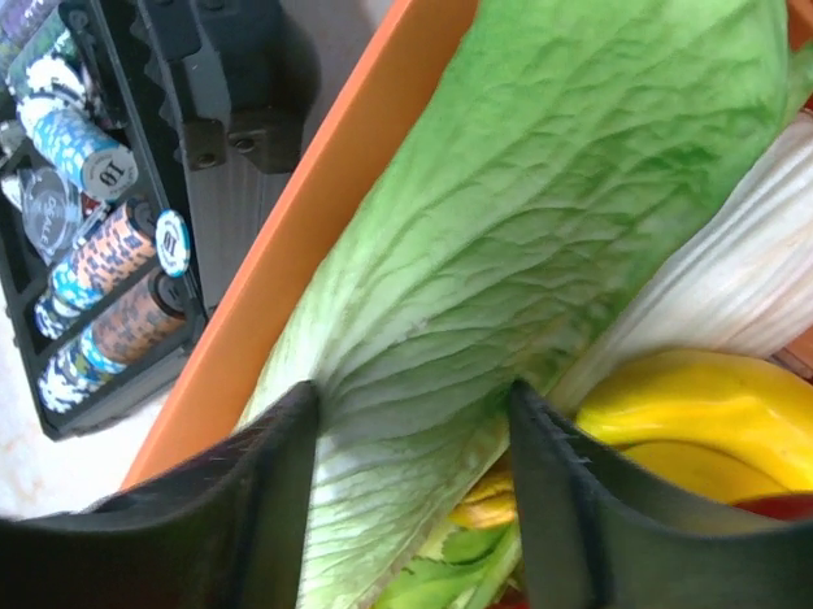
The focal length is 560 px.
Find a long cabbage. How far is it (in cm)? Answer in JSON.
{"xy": [604, 116], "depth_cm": 11.8}
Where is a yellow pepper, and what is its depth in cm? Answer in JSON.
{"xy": [712, 416], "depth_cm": 17.3}
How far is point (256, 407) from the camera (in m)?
0.17
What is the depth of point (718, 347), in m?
0.20
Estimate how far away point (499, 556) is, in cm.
24.6
